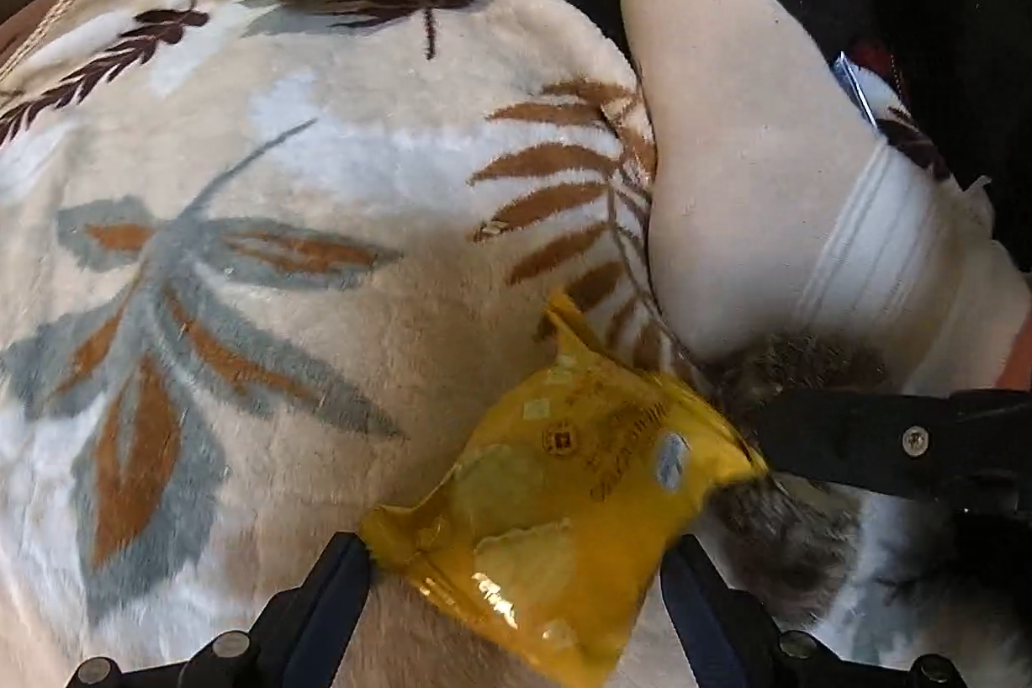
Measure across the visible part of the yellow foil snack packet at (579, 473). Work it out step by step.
Physical span ≈ 6.6 cm
Endpoints: (466, 625), (655, 373)
Apparent span = √((655 − 466)² + (625 − 373)²) = 315 px
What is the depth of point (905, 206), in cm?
11.8
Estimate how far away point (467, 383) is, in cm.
13.5
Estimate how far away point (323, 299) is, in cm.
13.6
